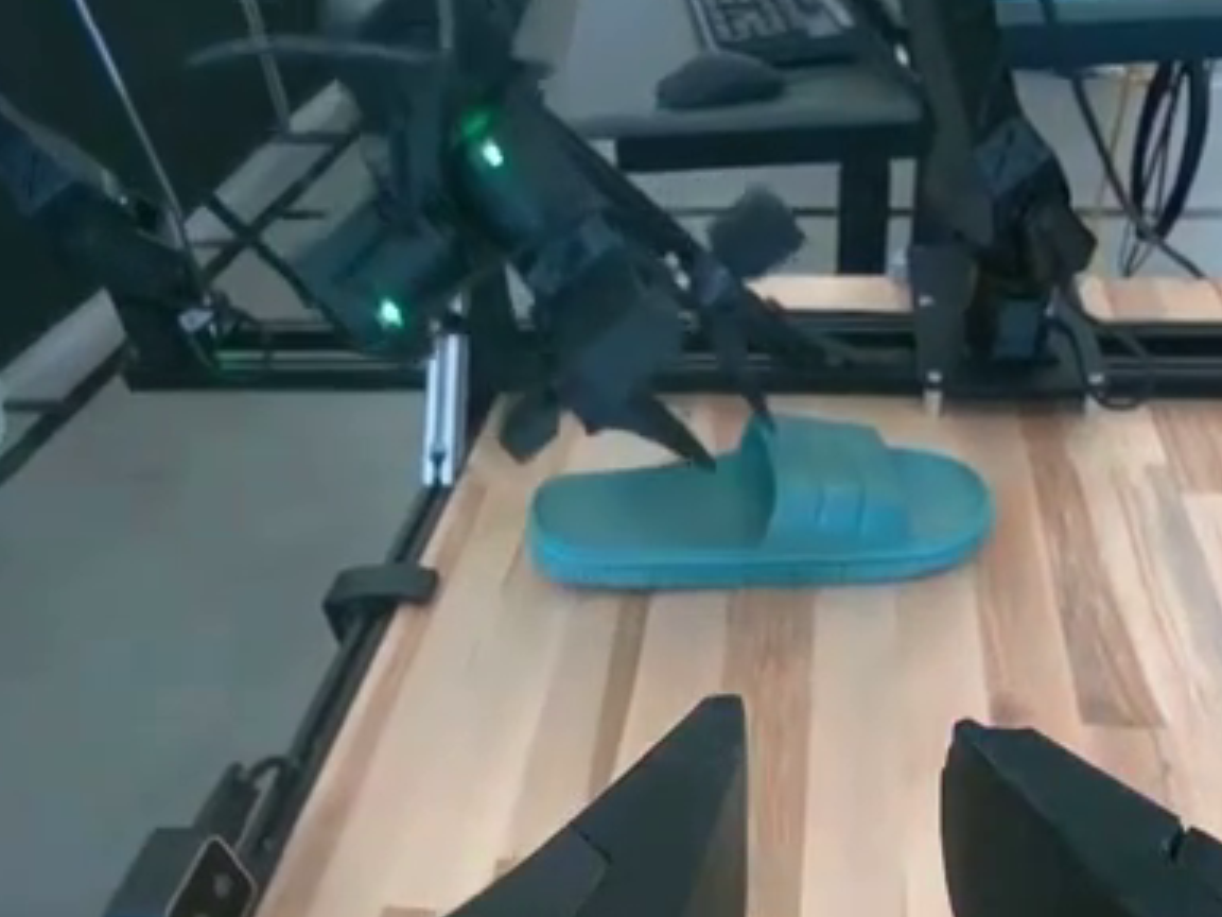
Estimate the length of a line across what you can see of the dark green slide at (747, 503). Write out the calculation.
Physical size ≈ 25.8 cm
Endpoints: (531, 510), (986, 496)
Size in the image = √((986 − 531)² + (510 − 496)²) = 455 px
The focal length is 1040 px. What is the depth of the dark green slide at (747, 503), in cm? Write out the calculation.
Distance = focal length × physical size ÷ size in the image = 1040 × 25.8 ÷ 455 = 59.0 cm
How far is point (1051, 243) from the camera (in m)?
0.634
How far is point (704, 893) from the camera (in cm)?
7.1
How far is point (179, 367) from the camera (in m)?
0.759
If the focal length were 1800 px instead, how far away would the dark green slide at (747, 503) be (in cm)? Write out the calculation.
Distance = focal length × physical size ÷ size in the image = 1800 × 25.8 ÷ 455 = 102.1 cm
